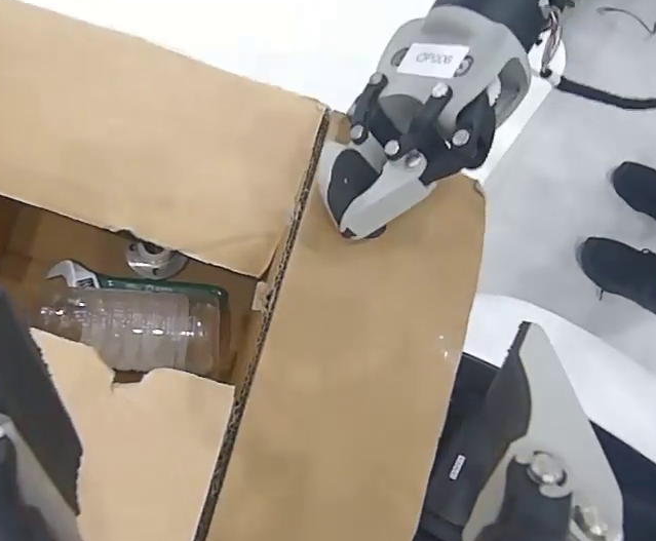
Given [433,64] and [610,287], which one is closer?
[433,64]

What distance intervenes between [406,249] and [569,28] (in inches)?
52.58

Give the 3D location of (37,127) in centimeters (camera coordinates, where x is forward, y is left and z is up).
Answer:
(29.6, 18.5, 9.2)

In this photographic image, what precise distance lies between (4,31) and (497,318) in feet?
2.280

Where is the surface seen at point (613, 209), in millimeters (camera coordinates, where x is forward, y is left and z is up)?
(1276, -694, 146)

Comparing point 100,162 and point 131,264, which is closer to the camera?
point 100,162

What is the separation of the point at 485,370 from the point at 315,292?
0.543 m

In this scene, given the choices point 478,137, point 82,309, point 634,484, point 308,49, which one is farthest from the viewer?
point 634,484

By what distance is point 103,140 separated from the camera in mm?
305

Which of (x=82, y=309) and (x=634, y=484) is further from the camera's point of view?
(x=634, y=484)

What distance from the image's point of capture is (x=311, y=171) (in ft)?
1.000

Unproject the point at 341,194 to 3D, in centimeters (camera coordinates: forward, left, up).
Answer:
(27.1, -0.7, 4.1)

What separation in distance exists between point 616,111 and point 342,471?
140.5 centimetres

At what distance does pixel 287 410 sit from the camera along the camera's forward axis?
0.883 ft

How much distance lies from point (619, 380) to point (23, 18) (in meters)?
0.880

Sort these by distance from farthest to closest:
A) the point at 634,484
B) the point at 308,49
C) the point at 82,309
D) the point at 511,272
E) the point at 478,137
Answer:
the point at 511,272, the point at 634,484, the point at 308,49, the point at 82,309, the point at 478,137

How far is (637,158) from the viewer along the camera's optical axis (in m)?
1.329

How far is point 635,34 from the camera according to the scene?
140.2 centimetres

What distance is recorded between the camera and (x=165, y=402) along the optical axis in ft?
0.842

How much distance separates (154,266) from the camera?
0.404 meters

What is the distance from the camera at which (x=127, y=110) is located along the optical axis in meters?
0.306

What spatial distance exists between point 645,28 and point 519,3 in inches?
58.46

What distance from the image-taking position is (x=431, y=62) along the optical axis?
0.261 metres
